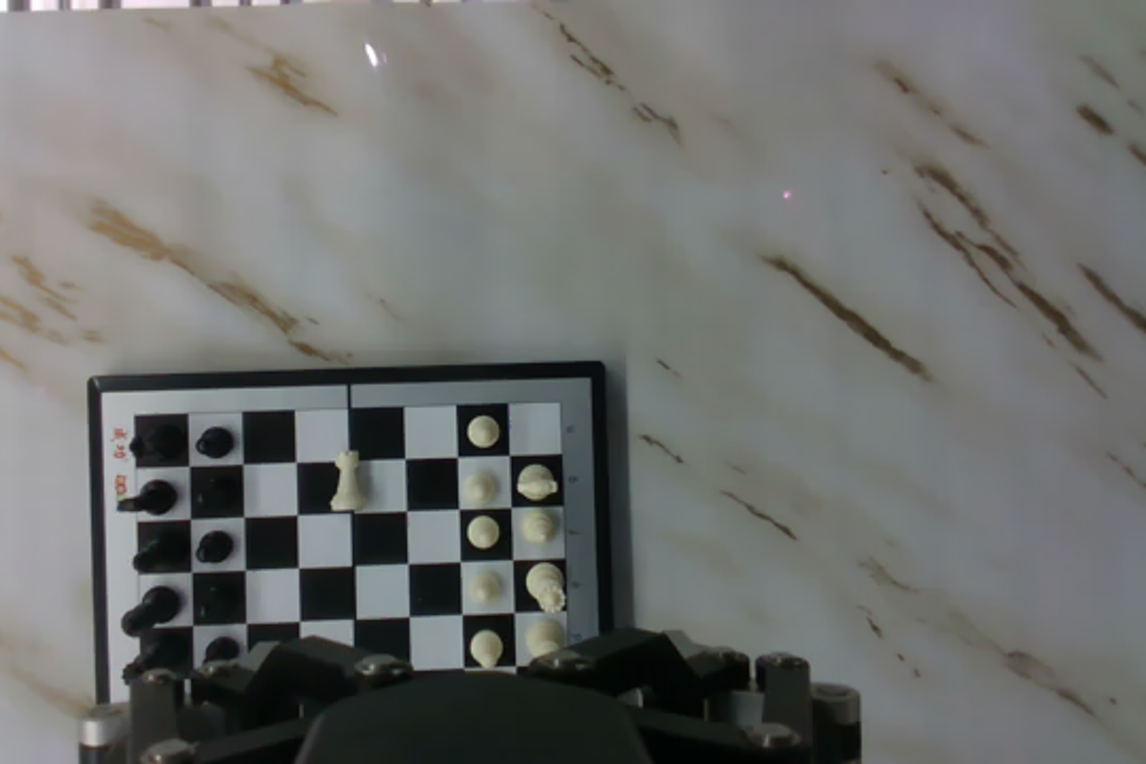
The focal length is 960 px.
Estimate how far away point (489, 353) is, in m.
0.413
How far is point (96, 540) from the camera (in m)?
0.396
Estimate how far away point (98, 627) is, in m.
0.398
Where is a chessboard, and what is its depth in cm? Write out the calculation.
Pixel: (238, 565)
Opposite edges: (94, 539), (607, 524)
Apparent span = √((607 - 94)² + (539 - 524)²) = 513 px
True span ≈ 21.2 cm
Distance from the camera = focal length × true span / apparent span = 960 × 21.2 / 513 = 39.7 cm
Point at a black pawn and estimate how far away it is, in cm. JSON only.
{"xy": [215, 444], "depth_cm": 39.0}
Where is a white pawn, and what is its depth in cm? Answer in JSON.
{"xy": [346, 499], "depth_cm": 39.3}
